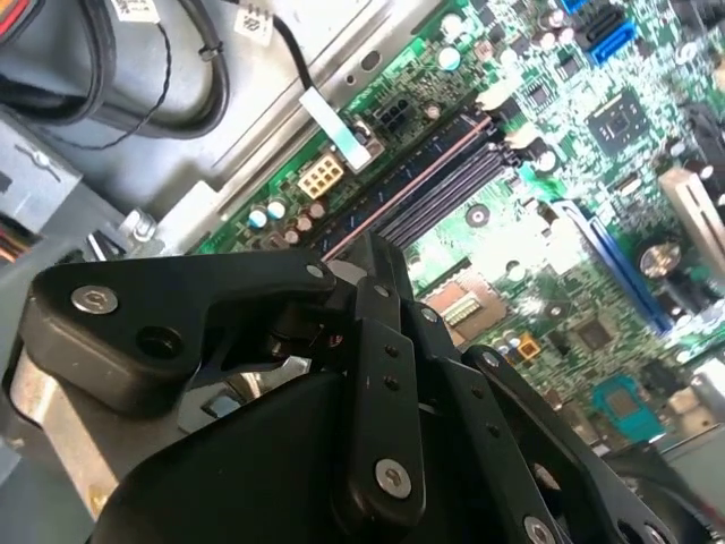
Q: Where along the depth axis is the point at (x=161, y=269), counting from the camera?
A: ~0.083 metres.
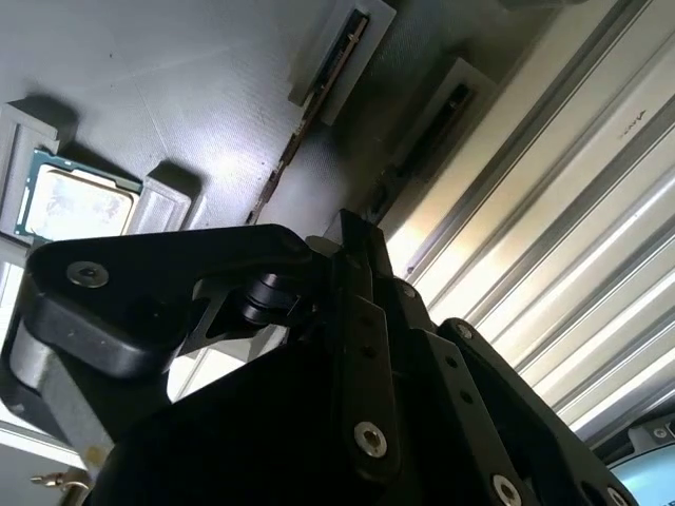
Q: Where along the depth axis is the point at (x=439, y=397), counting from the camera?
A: ~0.078 metres.
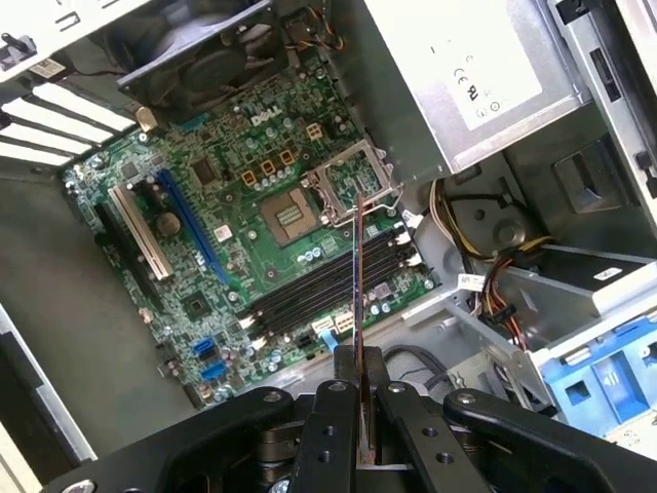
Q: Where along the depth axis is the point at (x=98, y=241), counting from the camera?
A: ~0.348 metres.
